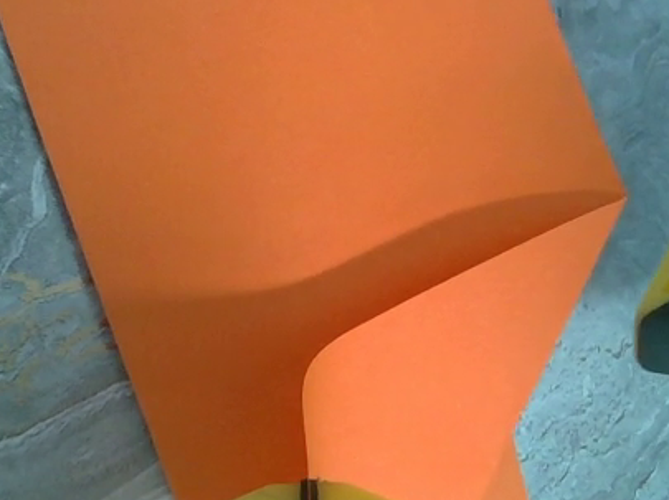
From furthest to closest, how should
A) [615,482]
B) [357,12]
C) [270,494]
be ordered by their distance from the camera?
[615,482] > [357,12] > [270,494]

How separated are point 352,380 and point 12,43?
8.0cm

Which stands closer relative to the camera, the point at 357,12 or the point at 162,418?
the point at 162,418

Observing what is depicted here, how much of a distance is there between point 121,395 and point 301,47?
0.073 metres

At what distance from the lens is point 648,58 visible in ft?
0.784

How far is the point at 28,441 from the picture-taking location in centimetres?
9.8

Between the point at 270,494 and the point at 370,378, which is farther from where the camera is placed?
the point at 370,378

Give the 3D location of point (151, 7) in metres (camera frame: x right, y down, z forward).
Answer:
(-0.032, -0.042, 0.112)

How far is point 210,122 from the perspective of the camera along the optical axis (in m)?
0.116

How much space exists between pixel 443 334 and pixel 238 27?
7.0 centimetres

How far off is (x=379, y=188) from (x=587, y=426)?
11.7 centimetres

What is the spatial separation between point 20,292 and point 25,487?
31 mm

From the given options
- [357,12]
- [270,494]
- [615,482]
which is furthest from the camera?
[615,482]

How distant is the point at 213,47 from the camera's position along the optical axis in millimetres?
118

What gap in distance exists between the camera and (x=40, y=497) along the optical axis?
0.098m

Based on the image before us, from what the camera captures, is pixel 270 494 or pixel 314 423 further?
pixel 314 423

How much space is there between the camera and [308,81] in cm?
12.6

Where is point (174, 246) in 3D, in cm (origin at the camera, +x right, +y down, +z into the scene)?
(-2.8, -0.1, 11.2)

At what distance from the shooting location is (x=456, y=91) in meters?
0.142

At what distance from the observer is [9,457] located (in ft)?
0.314

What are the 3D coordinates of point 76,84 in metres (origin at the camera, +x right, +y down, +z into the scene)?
(-0.042, -0.027, 0.105)

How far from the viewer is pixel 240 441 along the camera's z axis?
116mm

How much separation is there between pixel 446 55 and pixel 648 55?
134mm
